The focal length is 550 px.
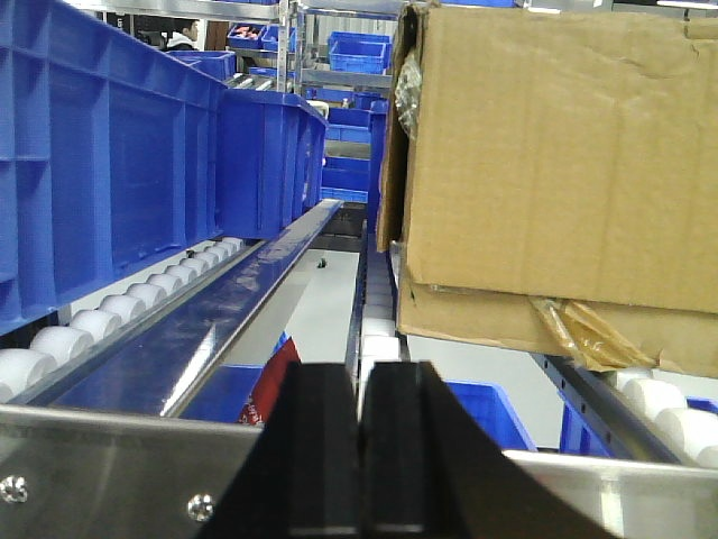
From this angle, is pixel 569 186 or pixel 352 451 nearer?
pixel 352 451

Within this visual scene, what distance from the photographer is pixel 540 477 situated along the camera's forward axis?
19.0 centimetres

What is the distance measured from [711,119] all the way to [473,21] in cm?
13.5

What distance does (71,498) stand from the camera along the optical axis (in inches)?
6.75

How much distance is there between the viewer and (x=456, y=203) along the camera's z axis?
1.029ft

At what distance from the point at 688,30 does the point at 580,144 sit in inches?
3.01

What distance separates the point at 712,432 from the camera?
0.809ft

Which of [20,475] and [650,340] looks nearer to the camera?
[20,475]

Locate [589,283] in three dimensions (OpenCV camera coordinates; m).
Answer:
(0.130, 0.017, 0.313)

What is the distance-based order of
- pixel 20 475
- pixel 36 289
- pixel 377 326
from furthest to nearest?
1. pixel 377 326
2. pixel 36 289
3. pixel 20 475

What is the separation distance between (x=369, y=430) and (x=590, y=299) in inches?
10.21

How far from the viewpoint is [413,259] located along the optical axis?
32.0cm

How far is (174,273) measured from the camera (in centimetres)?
41.0

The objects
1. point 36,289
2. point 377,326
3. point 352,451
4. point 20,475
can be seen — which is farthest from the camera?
point 377,326

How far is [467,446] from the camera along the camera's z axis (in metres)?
0.08

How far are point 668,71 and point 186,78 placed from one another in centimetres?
38.8

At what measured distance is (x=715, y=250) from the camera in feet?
1.00

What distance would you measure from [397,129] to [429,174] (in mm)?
39

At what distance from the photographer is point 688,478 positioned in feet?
0.61

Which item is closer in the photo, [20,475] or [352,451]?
[352,451]

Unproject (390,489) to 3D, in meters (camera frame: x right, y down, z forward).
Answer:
(0.005, 0.032, 0.077)

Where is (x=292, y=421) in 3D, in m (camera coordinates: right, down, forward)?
(-0.010, 0.027, 0.089)

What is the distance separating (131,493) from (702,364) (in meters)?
0.30
